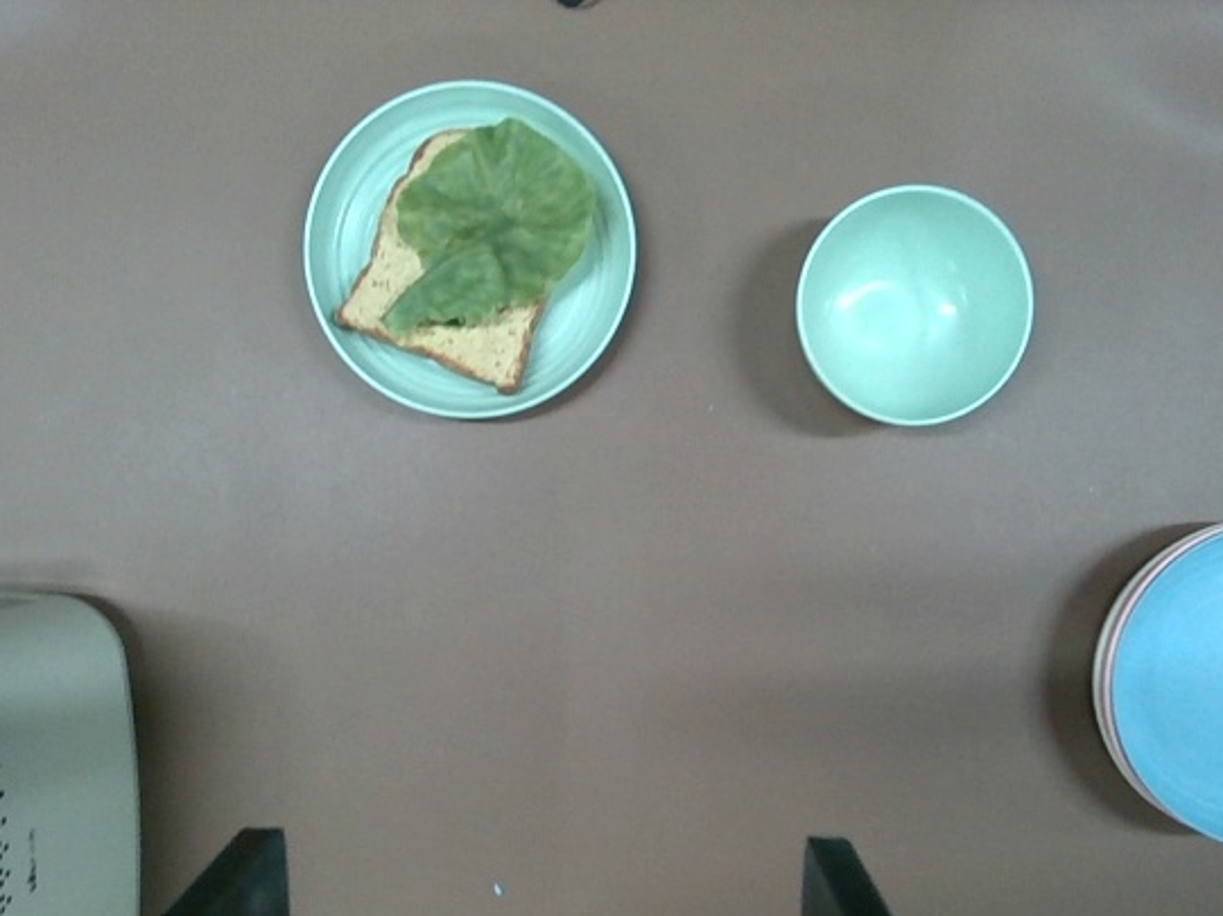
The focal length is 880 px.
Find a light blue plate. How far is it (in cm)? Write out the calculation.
Location: (582, 317)
Edges: (471, 82), (471, 417)
Size in the image = 417 - 82 = 335 px
Actual size ≈ 20.2 cm
Depth = focal length * actual size / size in the image = 880 * 20.2 / 335 = 53.1 cm
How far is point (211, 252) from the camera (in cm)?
54.6
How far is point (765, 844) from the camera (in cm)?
56.2
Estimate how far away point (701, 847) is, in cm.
56.2
